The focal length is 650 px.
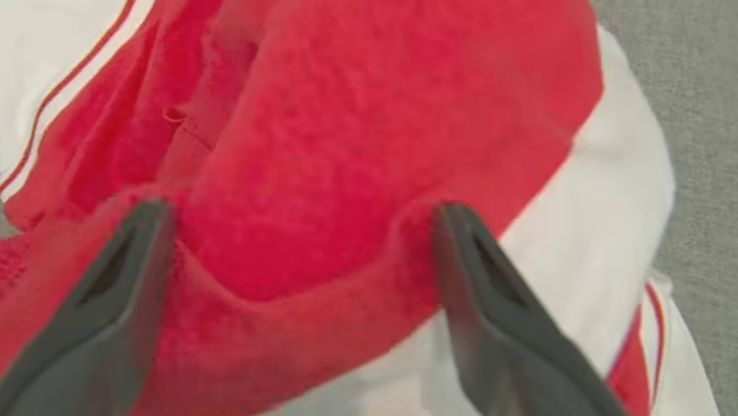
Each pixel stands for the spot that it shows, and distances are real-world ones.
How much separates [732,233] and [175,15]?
0.213 metres

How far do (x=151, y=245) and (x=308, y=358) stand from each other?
30 millimetres

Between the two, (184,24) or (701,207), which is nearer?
(184,24)

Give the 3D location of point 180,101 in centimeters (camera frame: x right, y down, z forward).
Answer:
(-6.0, -3.4, 20.2)

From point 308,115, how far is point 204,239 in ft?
0.093

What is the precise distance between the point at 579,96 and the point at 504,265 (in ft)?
0.195

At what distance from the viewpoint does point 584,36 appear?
14.7 centimetres

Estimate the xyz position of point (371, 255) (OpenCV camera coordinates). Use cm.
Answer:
(0.0, 0.8, 11.0)

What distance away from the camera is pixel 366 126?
4.58 inches

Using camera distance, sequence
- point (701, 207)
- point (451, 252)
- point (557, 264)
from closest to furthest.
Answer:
point (451, 252)
point (557, 264)
point (701, 207)

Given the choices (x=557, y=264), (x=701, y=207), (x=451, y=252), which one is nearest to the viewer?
(x=451, y=252)

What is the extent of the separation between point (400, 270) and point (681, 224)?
178mm

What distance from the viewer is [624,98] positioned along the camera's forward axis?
14.5 cm

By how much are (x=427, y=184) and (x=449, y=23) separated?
0.125 feet

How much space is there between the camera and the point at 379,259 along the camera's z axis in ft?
0.357

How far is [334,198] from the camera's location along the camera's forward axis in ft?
0.362

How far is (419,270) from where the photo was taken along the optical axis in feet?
0.362

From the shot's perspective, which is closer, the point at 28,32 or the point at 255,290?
the point at 255,290

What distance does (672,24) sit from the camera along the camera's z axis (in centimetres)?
28.3

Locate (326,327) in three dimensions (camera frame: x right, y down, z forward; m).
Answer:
(-0.007, 0.019, 0.102)

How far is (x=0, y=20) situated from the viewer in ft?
0.742

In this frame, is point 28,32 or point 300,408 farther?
point 28,32

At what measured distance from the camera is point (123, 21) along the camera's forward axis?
22.5 cm
